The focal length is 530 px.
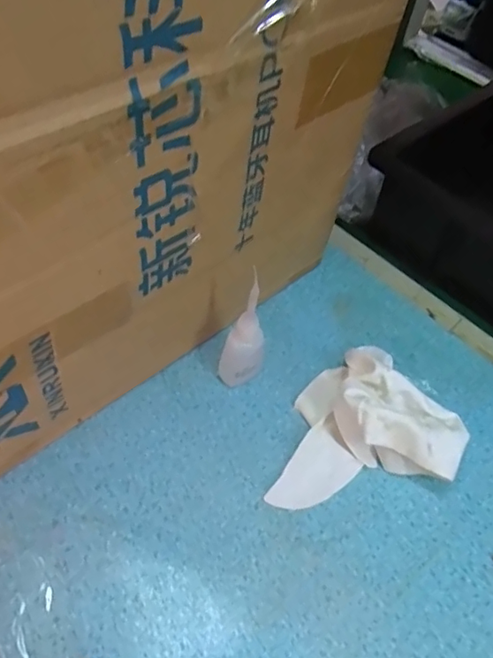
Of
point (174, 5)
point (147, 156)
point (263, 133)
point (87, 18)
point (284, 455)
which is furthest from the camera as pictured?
point (284, 455)

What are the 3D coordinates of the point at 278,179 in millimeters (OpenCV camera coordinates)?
(20, -94, 335)

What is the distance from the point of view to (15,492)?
33.4 centimetres

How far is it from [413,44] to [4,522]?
80.7 centimetres

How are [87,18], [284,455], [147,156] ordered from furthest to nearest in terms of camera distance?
1. [284,455]
2. [147,156]
3. [87,18]

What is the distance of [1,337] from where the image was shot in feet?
0.808

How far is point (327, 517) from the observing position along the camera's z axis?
0.346 meters

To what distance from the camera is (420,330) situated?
45.5cm

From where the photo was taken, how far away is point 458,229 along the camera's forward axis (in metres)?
0.465

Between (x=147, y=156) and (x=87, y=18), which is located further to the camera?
(x=147, y=156)

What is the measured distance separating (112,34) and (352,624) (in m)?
0.322

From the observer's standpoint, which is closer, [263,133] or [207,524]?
[263,133]

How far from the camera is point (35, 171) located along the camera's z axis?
0.665ft

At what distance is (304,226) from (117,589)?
27.4 centimetres

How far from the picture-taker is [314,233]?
43.2 cm

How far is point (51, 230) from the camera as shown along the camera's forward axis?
22.7cm

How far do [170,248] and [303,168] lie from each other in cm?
11.0

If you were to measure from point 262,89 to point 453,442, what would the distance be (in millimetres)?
249

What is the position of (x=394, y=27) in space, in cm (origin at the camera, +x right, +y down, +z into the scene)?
(8.8, -17.8, 31.8)

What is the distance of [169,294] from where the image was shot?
1.092 ft

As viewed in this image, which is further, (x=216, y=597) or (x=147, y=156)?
(x=216, y=597)

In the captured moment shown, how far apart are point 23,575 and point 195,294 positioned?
0.645ft

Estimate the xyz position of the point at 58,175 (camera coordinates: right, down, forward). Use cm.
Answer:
(-7.4, -6.1, 21.2)
